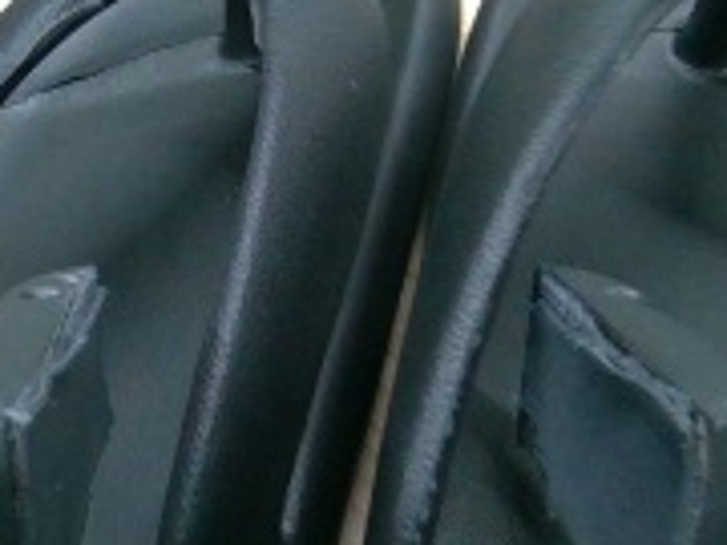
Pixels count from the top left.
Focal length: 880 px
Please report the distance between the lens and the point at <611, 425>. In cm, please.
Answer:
It's about 8.6 cm away.
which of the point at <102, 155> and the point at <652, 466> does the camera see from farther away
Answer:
It would be the point at <102, 155>.
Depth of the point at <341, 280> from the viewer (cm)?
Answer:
Close to 9.8 cm.
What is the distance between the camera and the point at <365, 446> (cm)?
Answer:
Estimated at 10.6 cm.
